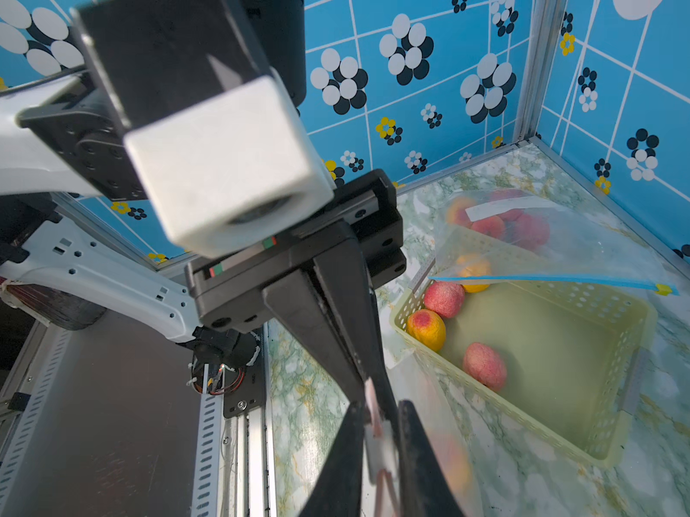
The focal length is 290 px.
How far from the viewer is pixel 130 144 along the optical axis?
5.4 centimetres

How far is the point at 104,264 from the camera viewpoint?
1.185 feet

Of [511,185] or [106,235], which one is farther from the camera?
[106,235]

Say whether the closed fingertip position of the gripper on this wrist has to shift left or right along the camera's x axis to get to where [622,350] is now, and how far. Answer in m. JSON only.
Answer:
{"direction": "right", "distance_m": 0.364}

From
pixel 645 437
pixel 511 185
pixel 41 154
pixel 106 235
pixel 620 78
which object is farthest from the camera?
pixel 106 235

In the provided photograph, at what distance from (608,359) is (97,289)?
2.189ft

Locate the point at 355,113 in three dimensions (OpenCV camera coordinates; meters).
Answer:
(0.026, -0.285, 0.603)

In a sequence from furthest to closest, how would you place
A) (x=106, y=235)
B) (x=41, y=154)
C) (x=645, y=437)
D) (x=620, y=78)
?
(x=106, y=235) > (x=620, y=78) > (x=645, y=437) > (x=41, y=154)

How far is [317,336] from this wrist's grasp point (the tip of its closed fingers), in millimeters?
37

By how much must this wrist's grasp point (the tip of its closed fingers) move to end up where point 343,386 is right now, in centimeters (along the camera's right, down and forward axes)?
(-1.0, -0.1, 2.1)

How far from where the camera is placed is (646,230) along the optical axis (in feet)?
1.555

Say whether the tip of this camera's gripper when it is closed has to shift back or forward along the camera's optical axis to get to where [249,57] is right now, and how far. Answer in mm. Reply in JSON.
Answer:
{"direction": "back", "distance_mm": 42}

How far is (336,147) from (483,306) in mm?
434

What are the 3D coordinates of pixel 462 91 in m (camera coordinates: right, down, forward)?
(0.261, -0.346, 0.613)

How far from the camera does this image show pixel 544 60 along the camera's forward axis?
22.54 inches

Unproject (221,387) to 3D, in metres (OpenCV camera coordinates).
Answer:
(-0.207, 0.205, 0.520)

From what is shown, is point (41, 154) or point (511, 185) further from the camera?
point (511, 185)

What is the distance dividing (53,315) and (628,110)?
116.2 centimetres

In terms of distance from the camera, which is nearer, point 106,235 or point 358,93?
point 358,93

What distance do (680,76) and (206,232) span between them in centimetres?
63.9

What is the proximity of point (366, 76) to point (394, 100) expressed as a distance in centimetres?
7.8

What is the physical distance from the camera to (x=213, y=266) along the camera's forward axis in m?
0.133

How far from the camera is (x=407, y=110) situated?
0.619 metres

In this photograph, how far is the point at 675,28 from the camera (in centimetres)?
35.1

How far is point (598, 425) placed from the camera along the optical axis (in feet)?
1.079

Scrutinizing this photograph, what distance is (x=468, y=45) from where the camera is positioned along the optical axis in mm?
550

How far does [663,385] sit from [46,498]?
3.070ft
